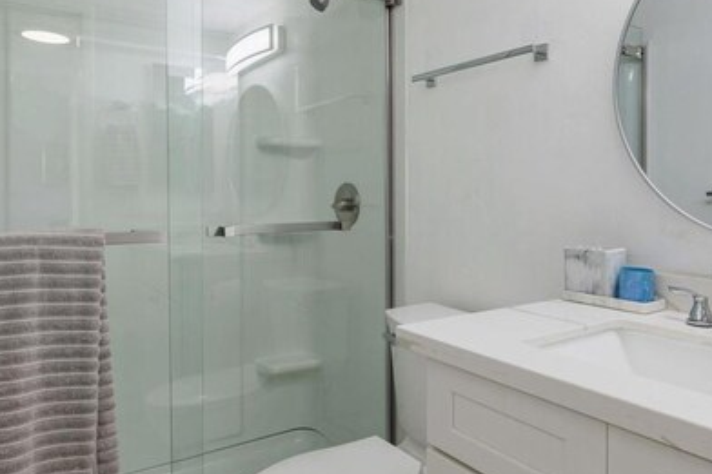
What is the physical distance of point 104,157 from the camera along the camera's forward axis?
6.23 feet

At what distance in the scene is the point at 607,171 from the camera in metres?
1.36

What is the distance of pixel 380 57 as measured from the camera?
2.11 metres

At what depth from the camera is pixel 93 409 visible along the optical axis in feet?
5.09

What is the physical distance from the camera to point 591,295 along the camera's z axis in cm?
131

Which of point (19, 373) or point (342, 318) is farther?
point (342, 318)

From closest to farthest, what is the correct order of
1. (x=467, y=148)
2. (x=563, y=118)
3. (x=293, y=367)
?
(x=563, y=118)
(x=467, y=148)
(x=293, y=367)

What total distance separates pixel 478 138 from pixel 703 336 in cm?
90

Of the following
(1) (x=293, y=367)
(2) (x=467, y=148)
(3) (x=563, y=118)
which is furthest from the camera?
(1) (x=293, y=367)

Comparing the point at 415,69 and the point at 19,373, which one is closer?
the point at 19,373

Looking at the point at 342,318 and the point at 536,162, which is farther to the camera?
the point at 342,318

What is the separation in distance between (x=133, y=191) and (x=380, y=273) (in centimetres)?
92

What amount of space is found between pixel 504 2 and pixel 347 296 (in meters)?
1.17

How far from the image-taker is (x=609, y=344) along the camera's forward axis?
1133mm

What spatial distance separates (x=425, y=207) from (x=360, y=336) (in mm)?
559

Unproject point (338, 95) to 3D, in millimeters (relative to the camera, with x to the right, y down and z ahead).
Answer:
(-60, -518, 2033)

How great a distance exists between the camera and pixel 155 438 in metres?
2.11

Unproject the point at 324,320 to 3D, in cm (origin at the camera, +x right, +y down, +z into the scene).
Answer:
(-11, 30, 215)

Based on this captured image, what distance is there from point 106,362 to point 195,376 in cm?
34

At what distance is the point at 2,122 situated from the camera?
176 centimetres

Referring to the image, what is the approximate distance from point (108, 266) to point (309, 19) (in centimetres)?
109

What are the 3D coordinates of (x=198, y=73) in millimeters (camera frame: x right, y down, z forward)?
(-493, -521, 1798)

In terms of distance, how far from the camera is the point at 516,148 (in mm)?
1601
